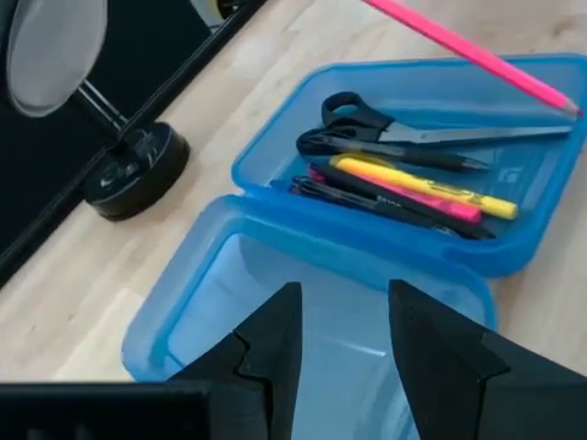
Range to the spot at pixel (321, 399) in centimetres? roughly 20.3 centimeters
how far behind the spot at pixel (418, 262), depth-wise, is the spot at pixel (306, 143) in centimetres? roughly 13.5 centimeters
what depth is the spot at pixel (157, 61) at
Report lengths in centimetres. roughly 61.4 centimeters
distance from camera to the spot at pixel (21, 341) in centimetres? roughly 37.8 centimeters
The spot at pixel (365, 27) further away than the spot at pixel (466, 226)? yes
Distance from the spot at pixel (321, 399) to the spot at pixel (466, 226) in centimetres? roughly 11.9 centimeters
